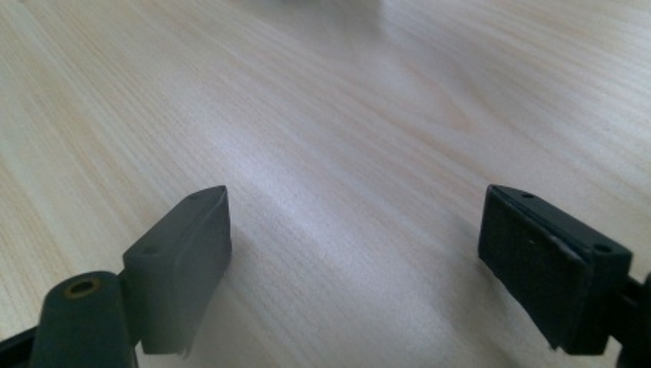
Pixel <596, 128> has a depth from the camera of 12.9 cm.
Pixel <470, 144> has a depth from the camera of 12.5 cm.
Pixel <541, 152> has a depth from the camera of 12.3 cm.
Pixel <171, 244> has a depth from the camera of 6.3 cm.
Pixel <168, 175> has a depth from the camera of 11.9 cm.
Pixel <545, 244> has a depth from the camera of 6.7 cm.
